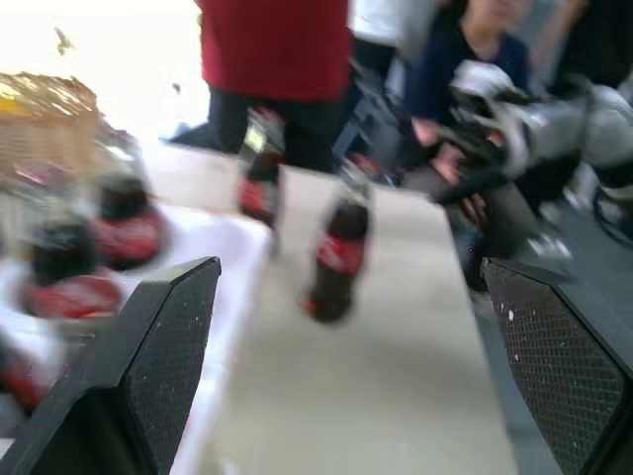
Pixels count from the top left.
How far is the surface at column 58, row 296 to the surface at column 431, row 309, in centimeters? Return JSON.
=> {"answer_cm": 35.7}
Who's closer to the camera, the surface at column 541, row 295 or the surface at column 431, row 309? Return JSON.
=> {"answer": "surface at column 541, row 295"}
Can you tell me which is farther away, the surface at column 58, row 296 or the surface at column 338, row 273? Return JSON.
=> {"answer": "surface at column 338, row 273"}
Is the surface at column 549, row 300 more remote from the camera than the surface at column 455, row 43? Return JSON.
=> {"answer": false}
